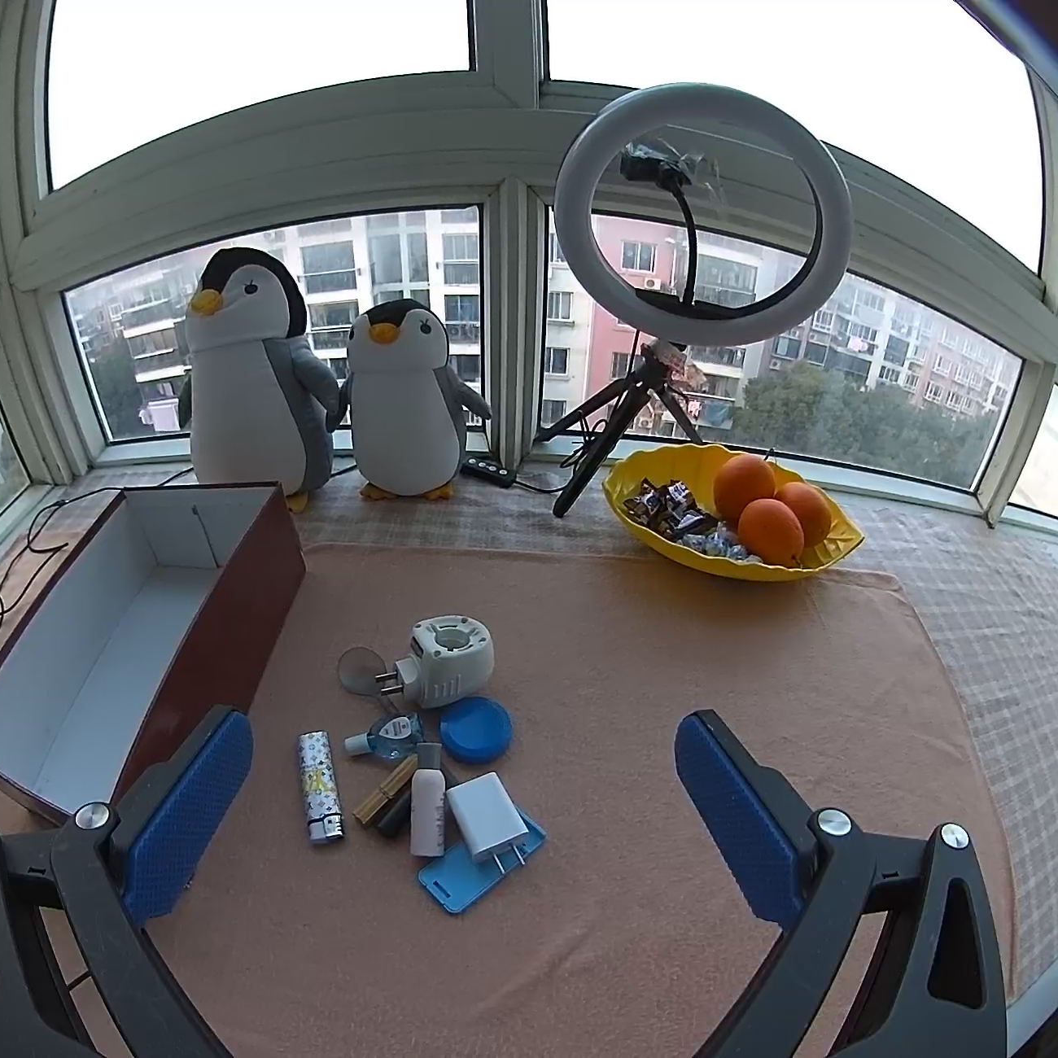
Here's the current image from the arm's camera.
A hand reaching in from which edge of the photo is less likely to knock the patterned lighter, right or left?
Answer: right
Suppose you stand behind the camera facing the same way. Which shoulder, left or right, is the patterned lighter closer to?
Answer: left
